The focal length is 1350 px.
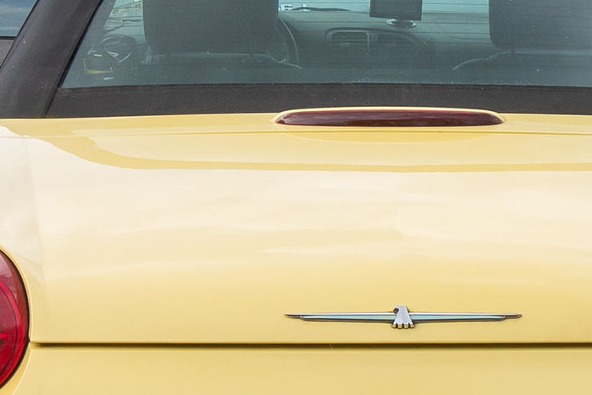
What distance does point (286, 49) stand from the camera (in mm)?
2869

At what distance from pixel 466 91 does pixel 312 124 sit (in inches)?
14.4

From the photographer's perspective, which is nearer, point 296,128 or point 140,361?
point 140,361

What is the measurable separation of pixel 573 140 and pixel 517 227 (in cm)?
42

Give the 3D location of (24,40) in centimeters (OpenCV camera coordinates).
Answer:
(-57, -33, 292)

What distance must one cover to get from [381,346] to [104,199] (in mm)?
545

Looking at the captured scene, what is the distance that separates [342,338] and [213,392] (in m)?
0.21

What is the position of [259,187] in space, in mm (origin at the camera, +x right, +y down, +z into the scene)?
(-60, -16, 2245)

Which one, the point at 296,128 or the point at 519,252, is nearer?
the point at 519,252

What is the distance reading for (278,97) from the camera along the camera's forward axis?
269cm

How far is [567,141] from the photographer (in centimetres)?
245

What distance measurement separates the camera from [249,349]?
6.67 ft

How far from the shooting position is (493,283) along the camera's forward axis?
6.62 feet

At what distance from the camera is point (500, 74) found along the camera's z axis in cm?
280

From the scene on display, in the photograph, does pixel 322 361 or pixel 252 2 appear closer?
pixel 322 361

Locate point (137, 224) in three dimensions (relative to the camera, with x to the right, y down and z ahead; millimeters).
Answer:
(-250, 43, 2166)

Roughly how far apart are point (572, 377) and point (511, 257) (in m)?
0.21

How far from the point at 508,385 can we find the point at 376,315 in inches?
8.9

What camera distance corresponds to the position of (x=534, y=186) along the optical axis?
2.24 meters

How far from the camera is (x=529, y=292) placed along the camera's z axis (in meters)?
2.01

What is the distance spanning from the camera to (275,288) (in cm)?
203
